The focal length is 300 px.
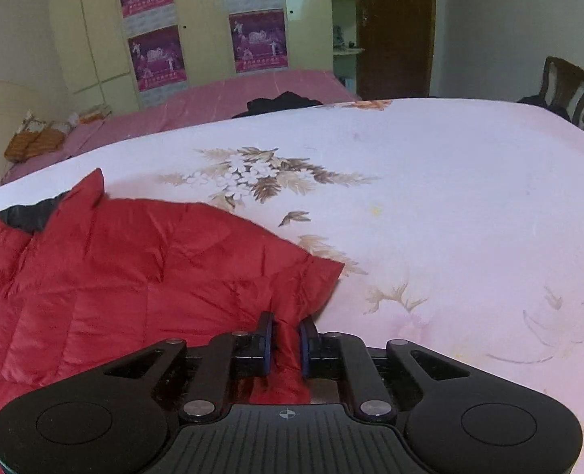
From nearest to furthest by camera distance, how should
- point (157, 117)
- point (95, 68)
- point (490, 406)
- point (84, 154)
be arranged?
point (490, 406)
point (84, 154)
point (157, 117)
point (95, 68)

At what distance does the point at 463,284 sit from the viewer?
0.585 ft

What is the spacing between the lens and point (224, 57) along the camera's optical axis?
1.831 metres

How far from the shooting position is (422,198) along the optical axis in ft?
0.815

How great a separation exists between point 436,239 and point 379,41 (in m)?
2.769

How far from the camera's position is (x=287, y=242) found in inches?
7.99

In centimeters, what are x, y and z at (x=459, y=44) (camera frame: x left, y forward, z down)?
(-150.7, 202.4, -176.8)

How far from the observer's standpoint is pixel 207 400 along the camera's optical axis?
0.061 meters

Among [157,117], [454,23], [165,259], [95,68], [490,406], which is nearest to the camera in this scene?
[490,406]

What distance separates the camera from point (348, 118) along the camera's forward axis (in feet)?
1.270

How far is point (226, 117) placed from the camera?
1.117 meters

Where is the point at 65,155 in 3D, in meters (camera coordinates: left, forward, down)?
(1.133, 1.172, -0.427)

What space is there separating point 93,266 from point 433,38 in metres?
3.206

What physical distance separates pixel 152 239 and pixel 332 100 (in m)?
1.133

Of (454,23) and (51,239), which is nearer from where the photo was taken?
(51,239)

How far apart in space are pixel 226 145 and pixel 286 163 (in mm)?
92

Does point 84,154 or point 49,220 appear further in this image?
point 84,154

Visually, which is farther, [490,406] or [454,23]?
[454,23]

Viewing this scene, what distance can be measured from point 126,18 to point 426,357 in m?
2.386

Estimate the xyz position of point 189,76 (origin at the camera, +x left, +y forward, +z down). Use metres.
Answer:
(0.725, 1.864, -1.155)

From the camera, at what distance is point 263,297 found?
0.540 ft

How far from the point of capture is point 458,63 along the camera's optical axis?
2.150 metres

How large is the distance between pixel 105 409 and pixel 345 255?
176mm
